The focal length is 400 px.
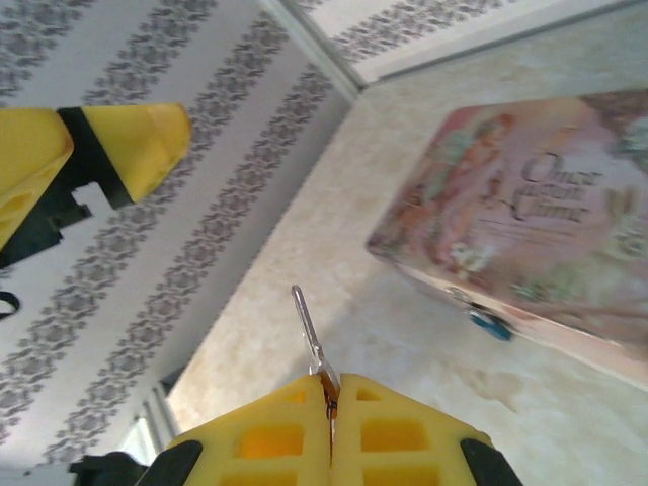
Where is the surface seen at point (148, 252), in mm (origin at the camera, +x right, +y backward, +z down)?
(-317, -716, 10)

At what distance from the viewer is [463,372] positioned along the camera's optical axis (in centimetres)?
34.3

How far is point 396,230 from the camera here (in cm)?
37.2

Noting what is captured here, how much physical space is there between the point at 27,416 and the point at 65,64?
1.872 ft

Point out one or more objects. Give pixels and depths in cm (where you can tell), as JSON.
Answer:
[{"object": "padlock", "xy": [493, 324], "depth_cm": 31.3}, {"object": "box", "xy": [547, 203], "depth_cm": 27.5}, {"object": "thin silvery key", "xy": [312, 339]}]

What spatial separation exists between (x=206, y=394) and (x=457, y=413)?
1.374 feet

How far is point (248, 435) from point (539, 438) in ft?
0.934

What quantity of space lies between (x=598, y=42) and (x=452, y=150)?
0.235 meters

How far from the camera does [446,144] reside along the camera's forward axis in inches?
15.22

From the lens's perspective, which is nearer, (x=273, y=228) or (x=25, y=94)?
(x=25, y=94)

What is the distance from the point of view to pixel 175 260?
29.25 inches

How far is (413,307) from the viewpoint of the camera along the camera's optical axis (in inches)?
16.56

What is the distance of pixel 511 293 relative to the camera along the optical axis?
0.257 meters

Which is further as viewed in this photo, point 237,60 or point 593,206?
point 237,60

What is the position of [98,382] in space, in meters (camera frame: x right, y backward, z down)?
(-0.401, -0.701, 0.240)

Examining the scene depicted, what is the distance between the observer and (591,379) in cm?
27.4

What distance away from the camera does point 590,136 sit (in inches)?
10.95

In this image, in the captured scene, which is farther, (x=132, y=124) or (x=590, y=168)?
(x=590, y=168)
